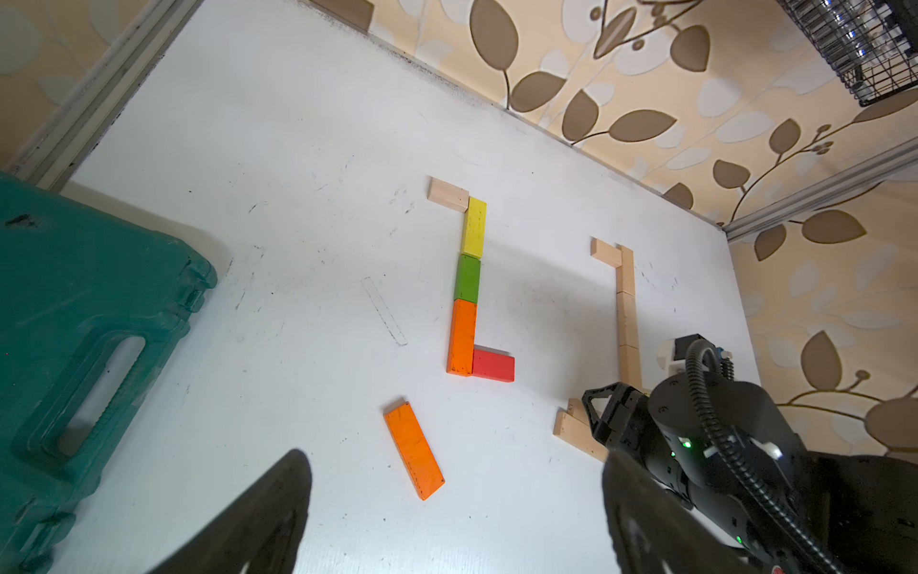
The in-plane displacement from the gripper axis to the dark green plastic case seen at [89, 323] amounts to 27.0 cm left and 4.0 cm down.
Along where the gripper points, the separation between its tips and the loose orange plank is 17.0 cm.
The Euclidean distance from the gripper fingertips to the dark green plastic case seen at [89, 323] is 30.5 cm.
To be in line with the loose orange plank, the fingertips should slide 4.7 cm left.
